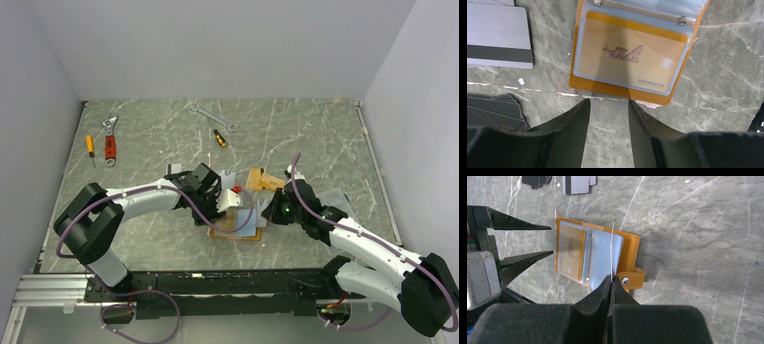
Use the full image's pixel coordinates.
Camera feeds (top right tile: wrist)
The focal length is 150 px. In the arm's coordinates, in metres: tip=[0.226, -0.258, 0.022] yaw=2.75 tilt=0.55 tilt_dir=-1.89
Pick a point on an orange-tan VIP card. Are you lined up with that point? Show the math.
Orange-tan VIP card: pixel (632, 58)
Where the gripper would land: (609, 97)
Offset right in the picture: about 0.021 m
Offset up in the picture: about 0.044 m
Picture right, in the arm's axes = (cos(yaw), sin(yaw)) = (cos(2.75), sin(2.75)) = (-0.924, 0.382)
Picture up, in the arm's axes = (-sin(yaw), cos(yaw)) = (-0.382, -0.924)
Move = offset right * picture right + offset up * picture up = 0.021 * (-0.924, 0.382) + 0.044 * (-0.382, -0.924) = (-0.036, -0.033) m
Goal = tip + move = (0.226, -0.258) + (-0.036, -0.033) = (0.190, -0.291) m
Length of the move = sqrt((-0.036)^2 + (-0.033)^2) = 0.049 m
Lined up (within 0.02 m)? 0.049 >= 0.02, so no
